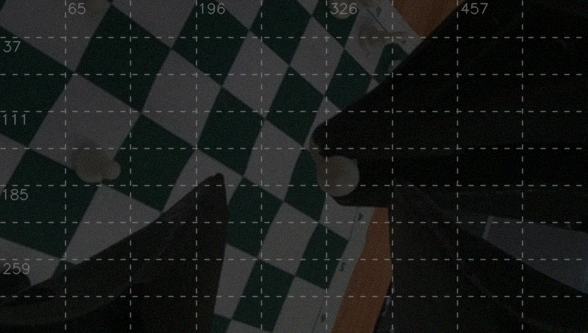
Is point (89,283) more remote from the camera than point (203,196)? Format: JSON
{"value": false}
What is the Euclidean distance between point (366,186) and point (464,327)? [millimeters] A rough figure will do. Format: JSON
{"value_mm": 104}
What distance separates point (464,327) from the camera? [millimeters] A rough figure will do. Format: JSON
{"value_mm": 78}
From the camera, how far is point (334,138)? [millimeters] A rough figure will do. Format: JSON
{"value_mm": 177}
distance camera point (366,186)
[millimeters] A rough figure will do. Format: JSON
{"value_mm": 182}
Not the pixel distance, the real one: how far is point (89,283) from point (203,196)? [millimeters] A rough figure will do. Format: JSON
{"value_mm": 46}
